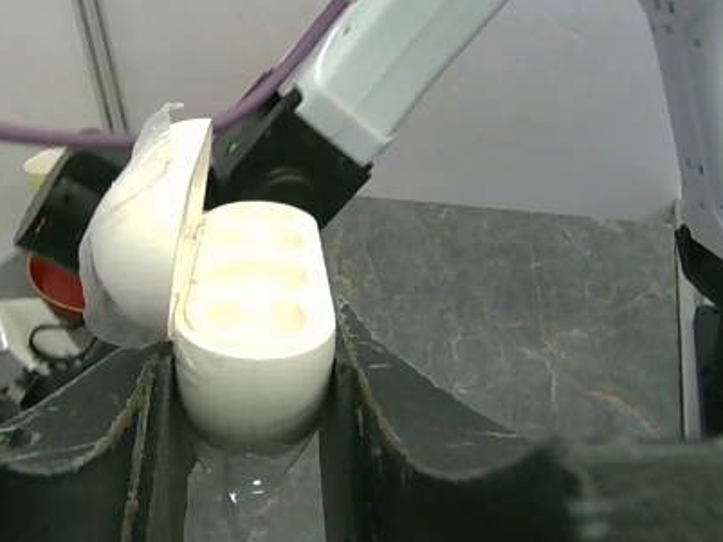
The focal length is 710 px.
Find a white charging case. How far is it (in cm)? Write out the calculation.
Pixel: (229, 278)
Endpoints: (161, 179), (316, 421)
Apparent span = √((316 - 161)² + (421 - 179)²) = 287 px
True span ≈ 4.4 cm
Depth = focal length · true span / apparent span = 710 · 4.4 / 287 = 10.9 cm
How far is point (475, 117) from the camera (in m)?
0.800
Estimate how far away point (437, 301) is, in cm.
66.3
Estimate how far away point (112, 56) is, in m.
0.992
